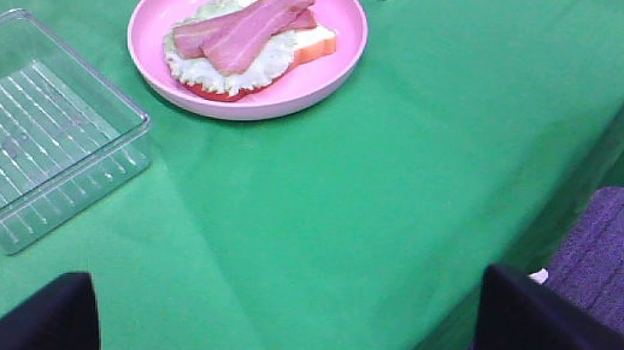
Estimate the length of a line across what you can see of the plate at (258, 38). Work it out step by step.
True size: about 20.7 cm
Endpoints: (128, 38), (366, 38)
Size in the image = 366 - 128 = 238 px
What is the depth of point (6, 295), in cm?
39.1
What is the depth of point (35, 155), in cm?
46.7
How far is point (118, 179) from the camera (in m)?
0.443
